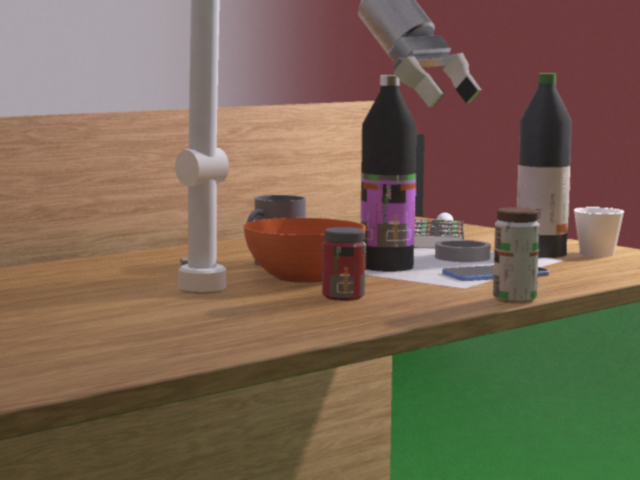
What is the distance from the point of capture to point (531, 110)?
7.834 feet

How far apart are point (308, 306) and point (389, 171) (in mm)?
348

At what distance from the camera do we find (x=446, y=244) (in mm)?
2424

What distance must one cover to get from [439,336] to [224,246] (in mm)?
713

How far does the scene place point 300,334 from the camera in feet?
5.90

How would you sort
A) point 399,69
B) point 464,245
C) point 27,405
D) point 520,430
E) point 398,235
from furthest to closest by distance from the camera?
1. point 520,430
2. point 464,245
3. point 398,235
4. point 399,69
5. point 27,405

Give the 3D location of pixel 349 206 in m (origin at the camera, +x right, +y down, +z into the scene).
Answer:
(0.060, -0.068, 2.873)

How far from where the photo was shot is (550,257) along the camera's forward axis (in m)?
2.40

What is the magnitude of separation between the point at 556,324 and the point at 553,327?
6.2 cm

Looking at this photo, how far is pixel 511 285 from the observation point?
2.00 metres

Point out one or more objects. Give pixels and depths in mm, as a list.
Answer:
- jar [343, 264]: 2004 mm
- bowl [291, 250]: 2101 mm

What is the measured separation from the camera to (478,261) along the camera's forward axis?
2.36m

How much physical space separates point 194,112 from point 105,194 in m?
0.48

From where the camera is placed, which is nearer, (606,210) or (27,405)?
(27,405)

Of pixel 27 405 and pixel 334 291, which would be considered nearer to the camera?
pixel 27 405

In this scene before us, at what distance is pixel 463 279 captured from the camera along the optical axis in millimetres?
2179

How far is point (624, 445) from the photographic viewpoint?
162.13 inches

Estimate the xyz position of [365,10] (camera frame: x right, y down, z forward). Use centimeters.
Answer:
(5.7, -28.5, 175.2)
